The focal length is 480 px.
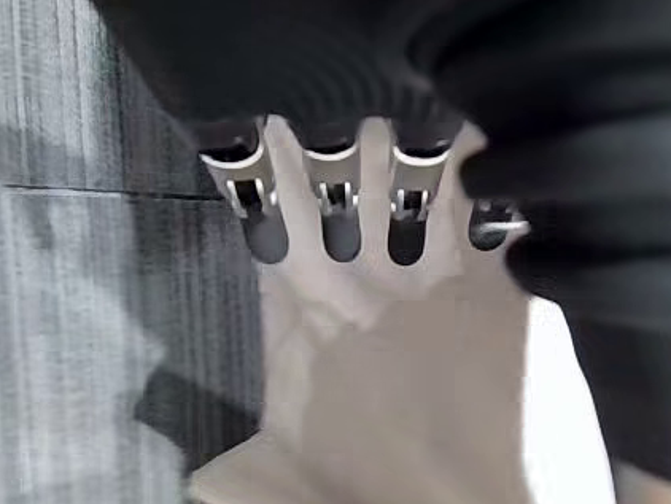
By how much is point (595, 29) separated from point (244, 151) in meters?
0.093

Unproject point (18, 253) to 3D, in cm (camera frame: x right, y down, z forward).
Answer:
(-30.6, 0.3, 48.9)

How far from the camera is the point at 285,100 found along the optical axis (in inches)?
3.33

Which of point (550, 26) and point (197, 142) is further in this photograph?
point (197, 142)

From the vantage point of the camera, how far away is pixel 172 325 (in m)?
0.542

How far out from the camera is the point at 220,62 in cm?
7.8

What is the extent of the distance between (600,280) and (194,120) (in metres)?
0.074

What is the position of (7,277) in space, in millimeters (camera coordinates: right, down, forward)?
(-315, 26, 486)

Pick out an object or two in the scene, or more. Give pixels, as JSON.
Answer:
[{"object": "tan sheet", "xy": [385, 498]}]

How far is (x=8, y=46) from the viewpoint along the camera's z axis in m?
0.486

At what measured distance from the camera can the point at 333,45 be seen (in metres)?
0.071

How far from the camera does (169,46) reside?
7.6 cm

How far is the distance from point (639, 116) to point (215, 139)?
3.61 inches

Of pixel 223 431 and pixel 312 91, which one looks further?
pixel 223 431

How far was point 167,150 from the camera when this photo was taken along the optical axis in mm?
542

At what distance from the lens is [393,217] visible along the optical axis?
6.31 inches

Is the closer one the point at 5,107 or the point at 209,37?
the point at 209,37

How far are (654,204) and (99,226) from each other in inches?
21.28
